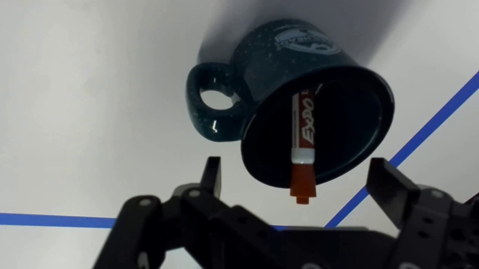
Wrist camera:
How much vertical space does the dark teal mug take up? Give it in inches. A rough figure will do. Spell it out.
Three inches
